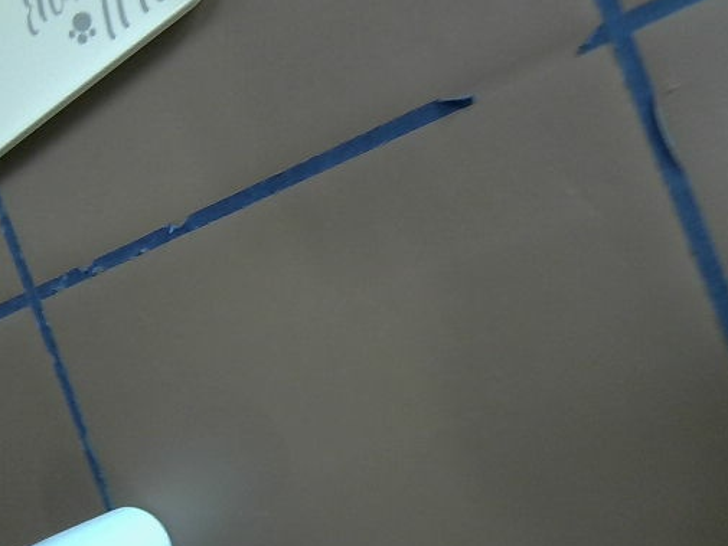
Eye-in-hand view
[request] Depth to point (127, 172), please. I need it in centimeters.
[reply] about 41.3 cm
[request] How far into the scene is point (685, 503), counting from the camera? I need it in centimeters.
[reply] about 32.6 cm
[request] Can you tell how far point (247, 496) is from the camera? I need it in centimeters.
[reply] about 40.7 cm
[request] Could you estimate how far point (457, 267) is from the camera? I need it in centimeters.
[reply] about 35.1 cm
